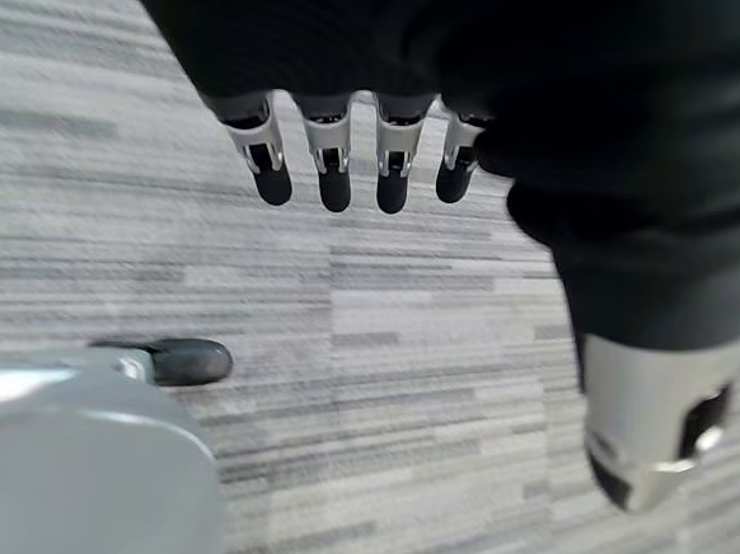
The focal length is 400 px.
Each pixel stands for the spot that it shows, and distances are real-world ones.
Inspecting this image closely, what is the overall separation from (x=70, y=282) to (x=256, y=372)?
0.883 feet

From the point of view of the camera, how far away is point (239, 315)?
0.610 meters

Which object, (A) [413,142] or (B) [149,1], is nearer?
(B) [149,1]

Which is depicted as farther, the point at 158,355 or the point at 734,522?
the point at 734,522

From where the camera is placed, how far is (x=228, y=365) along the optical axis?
586 mm

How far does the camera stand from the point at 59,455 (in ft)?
0.710

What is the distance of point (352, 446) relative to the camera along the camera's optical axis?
64.5 centimetres

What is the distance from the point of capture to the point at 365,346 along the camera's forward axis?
2.204ft

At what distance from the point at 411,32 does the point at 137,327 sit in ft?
2.005

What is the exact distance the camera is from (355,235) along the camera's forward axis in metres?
0.685

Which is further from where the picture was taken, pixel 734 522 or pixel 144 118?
pixel 734 522

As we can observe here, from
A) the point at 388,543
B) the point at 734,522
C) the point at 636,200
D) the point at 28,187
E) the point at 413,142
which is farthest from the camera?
the point at 734,522

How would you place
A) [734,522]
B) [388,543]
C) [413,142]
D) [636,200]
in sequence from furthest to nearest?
1. [734,522]
2. [388,543]
3. [413,142]
4. [636,200]

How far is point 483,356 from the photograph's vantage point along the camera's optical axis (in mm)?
755

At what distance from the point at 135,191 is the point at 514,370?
0.719m

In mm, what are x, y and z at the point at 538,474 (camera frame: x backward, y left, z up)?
(-780, -343, -403)

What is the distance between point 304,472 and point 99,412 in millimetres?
445

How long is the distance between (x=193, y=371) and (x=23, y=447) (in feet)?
1.185

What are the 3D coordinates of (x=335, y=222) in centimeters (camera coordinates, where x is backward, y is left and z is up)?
(-67.5, 5.8, 9.0)

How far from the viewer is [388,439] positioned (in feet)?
2.193

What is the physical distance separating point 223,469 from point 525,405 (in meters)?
0.566

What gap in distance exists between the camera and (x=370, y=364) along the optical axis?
67.1 cm

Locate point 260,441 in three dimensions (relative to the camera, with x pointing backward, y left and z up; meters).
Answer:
(-0.599, 0.165, -0.249)
